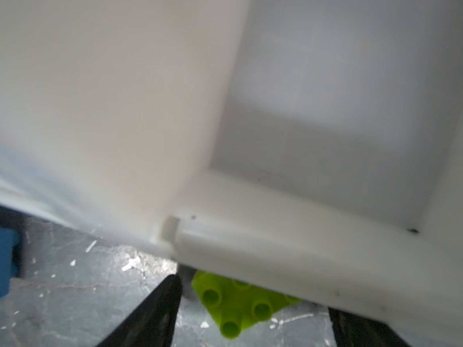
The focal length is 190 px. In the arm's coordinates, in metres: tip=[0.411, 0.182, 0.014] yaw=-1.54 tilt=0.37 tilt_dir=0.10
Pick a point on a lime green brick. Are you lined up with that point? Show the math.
Lime green brick: pixel (240, 304)
Going straight down, the gripper lands at: (252, 284)
Gap right in the image ≈ -0.005 m
Gap up in the image ≈ 0.000 m
Image right, in the arm's axes = (cos(yaw), sin(yaw)) = (cos(-1.54), sin(-1.54)) = (0.031, -1.000)
Image up, in the arm's axes = (-sin(yaw), cos(yaw)) = (1.000, 0.031)
Move = gap right × image right + gap up × image up = -0.005 × (0.031, -1.000) + 0.000 × (1.000, 0.031) = (0.000, 0.005) m
Goal = tip + move = (0.411, 0.182) + (0.000, 0.005) = (0.411, 0.187) m
Distance to move = √(0.000² + 0.005²) = 0.005 m
Lined up (within 0.02 m)? 0.005 < 0.02, so yes
